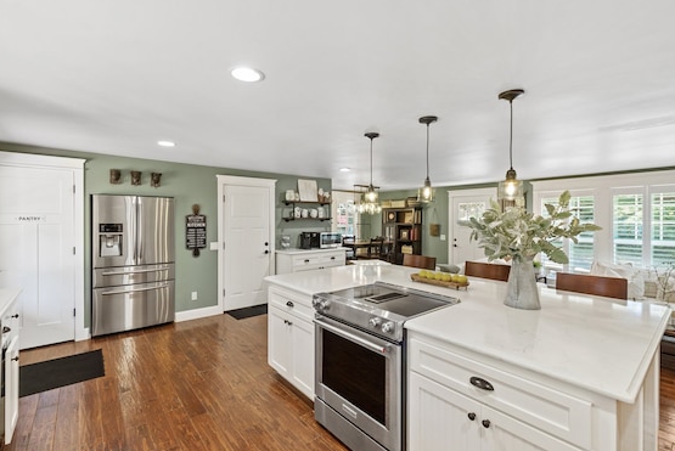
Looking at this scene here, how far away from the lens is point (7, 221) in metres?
3.31

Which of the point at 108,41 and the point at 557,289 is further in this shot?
the point at 557,289

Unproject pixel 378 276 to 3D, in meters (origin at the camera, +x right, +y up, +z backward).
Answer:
(0.39, -0.48, -3.09)

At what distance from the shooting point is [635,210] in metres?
5.21

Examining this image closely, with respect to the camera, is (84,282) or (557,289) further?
(84,282)

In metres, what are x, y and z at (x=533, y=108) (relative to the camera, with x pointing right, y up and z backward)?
(1.38, 0.83, -2.29)

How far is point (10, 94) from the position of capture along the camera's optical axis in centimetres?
196

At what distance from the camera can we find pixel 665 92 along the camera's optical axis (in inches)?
78.9

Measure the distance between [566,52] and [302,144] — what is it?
236 cm

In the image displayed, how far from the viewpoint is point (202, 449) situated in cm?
209

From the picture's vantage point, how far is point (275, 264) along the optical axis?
5.54 m

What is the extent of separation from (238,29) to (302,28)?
0.87 feet

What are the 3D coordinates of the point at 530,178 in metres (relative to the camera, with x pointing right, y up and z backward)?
(3.60, 0.90, -6.09)

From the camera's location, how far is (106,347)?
3.64 metres

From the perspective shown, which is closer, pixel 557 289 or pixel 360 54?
pixel 360 54

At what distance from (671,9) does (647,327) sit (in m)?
1.45

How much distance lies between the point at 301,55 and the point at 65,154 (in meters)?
3.65

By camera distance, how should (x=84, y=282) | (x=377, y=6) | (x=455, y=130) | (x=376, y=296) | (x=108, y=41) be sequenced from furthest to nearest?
(x=84, y=282), (x=455, y=130), (x=376, y=296), (x=108, y=41), (x=377, y=6)

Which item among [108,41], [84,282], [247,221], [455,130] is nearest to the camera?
[108,41]

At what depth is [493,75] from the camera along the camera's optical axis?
1767 mm

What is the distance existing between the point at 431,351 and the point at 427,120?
5.68 ft

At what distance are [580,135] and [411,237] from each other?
5375 millimetres

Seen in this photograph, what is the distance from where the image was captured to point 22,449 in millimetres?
2056
